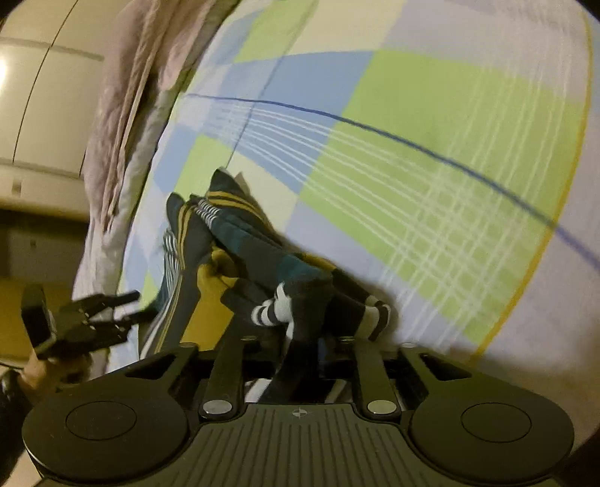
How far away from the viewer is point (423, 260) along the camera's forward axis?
126mm

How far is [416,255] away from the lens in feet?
0.425

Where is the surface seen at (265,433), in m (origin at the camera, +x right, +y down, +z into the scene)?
(-0.008, 0.035, 0.048)

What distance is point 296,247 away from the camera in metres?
0.190

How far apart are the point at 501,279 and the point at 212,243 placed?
179mm

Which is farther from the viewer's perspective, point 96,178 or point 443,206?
point 96,178

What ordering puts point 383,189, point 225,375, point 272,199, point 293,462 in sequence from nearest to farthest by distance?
point 293,462, point 225,375, point 383,189, point 272,199

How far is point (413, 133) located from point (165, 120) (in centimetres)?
59.2

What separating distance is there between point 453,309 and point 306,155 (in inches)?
5.65

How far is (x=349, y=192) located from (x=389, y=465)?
0.147 m

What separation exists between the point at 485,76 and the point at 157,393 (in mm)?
195

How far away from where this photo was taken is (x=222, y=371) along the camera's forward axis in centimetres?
7.3

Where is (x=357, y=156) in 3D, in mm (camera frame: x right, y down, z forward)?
(34, -64, 162)

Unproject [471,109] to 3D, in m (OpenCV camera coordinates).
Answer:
(0.088, -0.079, 0.110)

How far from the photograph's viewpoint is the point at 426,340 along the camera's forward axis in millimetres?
119

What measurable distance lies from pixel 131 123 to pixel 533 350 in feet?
2.410

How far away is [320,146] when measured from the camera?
185 mm

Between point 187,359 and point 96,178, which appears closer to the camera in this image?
point 187,359

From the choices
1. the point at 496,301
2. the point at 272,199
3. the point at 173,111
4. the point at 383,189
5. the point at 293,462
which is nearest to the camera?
the point at 293,462

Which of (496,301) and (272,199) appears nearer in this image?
(496,301)

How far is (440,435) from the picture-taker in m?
0.044

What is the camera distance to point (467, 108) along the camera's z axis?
112 millimetres

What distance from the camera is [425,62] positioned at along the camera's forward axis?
5.10 inches
